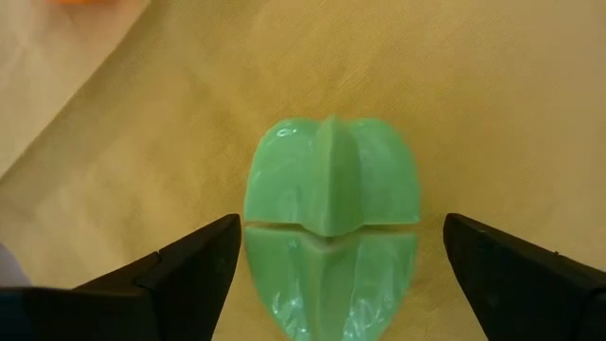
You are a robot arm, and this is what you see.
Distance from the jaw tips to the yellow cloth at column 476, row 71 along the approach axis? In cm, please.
1.9 centimeters
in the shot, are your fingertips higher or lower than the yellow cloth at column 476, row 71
lower
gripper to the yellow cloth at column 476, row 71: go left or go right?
right
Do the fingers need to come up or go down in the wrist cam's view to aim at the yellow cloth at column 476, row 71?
up
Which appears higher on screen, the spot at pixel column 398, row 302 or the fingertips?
the fingertips
